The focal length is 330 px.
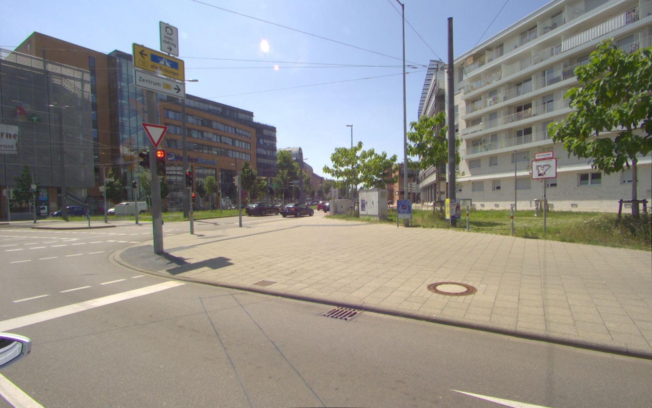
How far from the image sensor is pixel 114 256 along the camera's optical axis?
34.0 ft

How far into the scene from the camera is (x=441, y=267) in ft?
23.5

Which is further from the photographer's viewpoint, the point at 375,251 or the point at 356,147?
the point at 356,147

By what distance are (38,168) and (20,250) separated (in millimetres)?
52266

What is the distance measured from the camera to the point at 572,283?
18.4 ft

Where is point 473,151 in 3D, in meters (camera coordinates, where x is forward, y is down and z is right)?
(48.06, -8.10, 21.16)

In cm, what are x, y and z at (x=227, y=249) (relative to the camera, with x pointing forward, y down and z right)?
(1069, 121, -318)

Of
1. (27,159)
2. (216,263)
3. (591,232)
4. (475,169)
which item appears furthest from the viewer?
(27,159)

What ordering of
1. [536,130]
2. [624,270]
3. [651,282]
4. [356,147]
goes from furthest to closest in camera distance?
[536,130] → [356,147] → [624,270] → [651,282]

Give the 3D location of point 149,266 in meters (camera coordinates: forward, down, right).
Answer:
(8.55, 1.39, -4.53)

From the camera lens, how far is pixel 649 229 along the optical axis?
889cm

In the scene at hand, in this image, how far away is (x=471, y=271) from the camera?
21.6 ft

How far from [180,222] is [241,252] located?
1938cm

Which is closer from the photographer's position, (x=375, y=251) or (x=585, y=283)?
(x=585, y=283)

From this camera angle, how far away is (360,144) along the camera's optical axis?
26975mm

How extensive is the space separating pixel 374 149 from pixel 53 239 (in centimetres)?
2066

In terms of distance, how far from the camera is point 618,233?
962cm

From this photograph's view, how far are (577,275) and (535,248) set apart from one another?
279cm

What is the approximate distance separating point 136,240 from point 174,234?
115 inches

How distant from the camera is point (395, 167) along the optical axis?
115 ft

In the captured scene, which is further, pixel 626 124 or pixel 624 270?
pixel 626 124

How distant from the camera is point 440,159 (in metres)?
16.4

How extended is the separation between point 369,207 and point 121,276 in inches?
590
